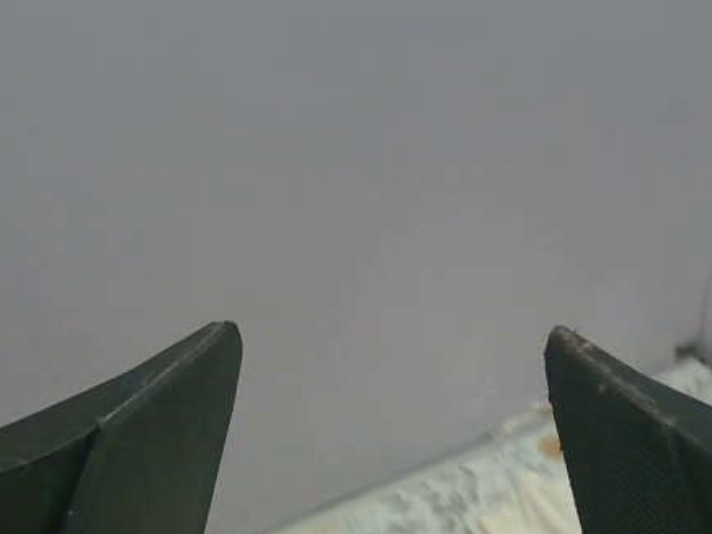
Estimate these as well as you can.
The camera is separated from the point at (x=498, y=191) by twenty-three inches.
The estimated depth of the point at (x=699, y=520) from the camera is three inches.
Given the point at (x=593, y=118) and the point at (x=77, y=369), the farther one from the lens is the point at (x=593, y=118).
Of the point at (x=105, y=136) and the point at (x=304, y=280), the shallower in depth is the point at (x=105, y=136).
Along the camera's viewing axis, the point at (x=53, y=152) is sixteen inches out.
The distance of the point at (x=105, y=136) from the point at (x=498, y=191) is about thirteen inches.
